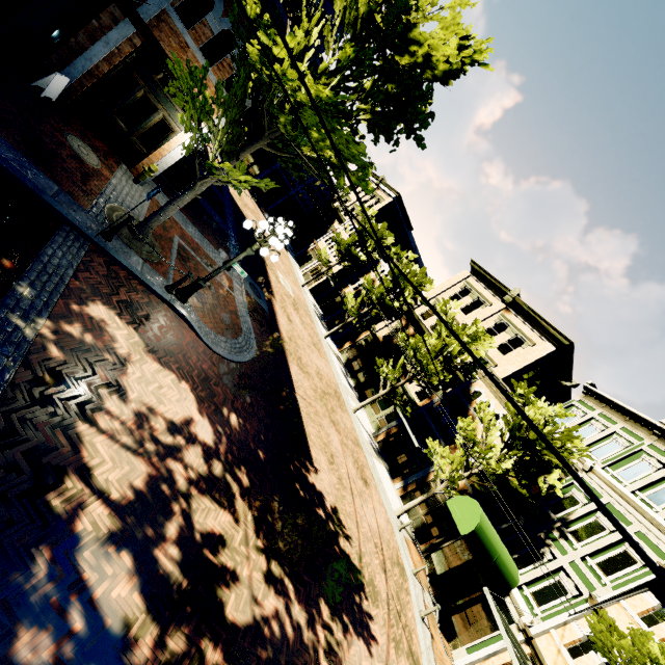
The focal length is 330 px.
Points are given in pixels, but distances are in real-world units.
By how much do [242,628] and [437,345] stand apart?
17.8m

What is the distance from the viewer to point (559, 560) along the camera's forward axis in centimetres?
1487

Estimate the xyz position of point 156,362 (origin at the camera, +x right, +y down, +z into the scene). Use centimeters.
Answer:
(-398, 67, 752)

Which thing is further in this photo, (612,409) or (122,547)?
(612,409)

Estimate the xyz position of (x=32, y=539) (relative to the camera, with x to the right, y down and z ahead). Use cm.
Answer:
(-347, 240, 385)

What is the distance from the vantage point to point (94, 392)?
5.64m

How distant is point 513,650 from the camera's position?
1075cm

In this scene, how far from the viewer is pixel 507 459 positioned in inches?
630

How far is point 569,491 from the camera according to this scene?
17.3 meters

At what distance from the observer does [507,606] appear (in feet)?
47.5

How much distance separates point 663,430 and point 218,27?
83.0 ft

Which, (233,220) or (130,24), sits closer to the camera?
(130,24)

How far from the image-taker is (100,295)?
7.06 metres

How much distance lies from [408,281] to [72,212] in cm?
839

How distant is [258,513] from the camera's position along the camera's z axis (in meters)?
7.86

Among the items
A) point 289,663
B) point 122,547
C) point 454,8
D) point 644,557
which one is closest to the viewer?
point 644,557

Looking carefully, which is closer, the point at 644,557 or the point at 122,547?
the point at 644,557

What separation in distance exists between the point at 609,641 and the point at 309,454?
8993mm

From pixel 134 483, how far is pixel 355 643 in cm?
745

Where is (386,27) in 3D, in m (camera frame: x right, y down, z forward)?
(1.09, -6.23, 6.80)

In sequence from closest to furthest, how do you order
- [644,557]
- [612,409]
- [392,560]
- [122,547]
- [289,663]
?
[644,557]
[122,547]
[289,663]
[392,560]
[612,409]

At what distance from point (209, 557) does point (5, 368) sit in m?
4.42

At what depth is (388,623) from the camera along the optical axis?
35.3 feet
